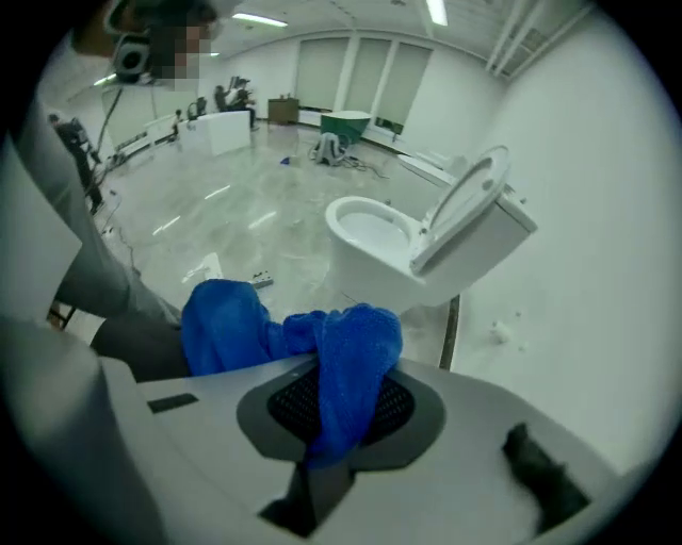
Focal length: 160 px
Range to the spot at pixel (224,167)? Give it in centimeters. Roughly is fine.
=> 154 cm
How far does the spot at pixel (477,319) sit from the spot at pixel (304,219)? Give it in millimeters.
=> 1306 mm
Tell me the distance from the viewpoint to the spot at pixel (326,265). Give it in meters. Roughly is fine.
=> 0.99 m
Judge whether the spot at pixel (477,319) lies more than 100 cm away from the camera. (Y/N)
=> N
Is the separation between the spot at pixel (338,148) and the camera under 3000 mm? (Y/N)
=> Y
